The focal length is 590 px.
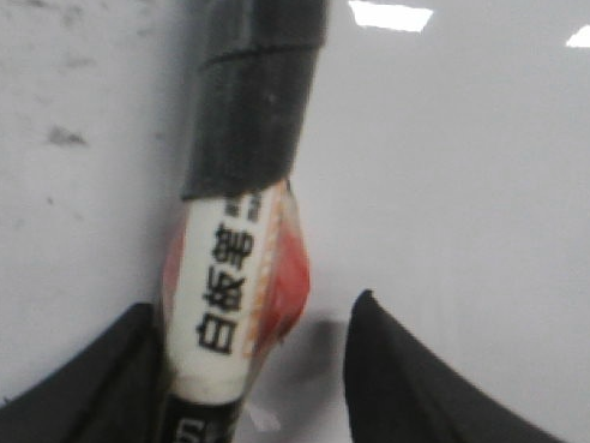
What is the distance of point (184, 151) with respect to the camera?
112 mm

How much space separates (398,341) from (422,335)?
3.9cm

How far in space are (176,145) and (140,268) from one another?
0.026m

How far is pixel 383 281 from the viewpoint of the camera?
0.129 meters

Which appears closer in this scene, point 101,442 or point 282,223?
point 101,442

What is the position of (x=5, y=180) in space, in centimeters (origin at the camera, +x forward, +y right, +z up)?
(10.7, -5.4, 0.8)

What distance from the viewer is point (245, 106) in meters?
0.085

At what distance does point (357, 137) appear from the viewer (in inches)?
4.69

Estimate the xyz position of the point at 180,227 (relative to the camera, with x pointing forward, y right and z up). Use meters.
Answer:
(0.093, -0.018, -0.001)

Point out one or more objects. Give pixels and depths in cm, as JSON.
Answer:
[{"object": "board", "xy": [500, 190], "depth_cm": 12.9}]

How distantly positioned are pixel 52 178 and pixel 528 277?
0.338ft

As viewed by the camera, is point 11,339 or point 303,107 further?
point 11,339

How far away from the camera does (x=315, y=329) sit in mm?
129

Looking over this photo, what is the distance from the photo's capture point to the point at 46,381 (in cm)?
7.9

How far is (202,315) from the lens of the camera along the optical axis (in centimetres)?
9.0

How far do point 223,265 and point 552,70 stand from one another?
0.081 meters

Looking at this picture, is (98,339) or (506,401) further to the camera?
(506,401)

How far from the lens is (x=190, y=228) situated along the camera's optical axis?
0.090 metres
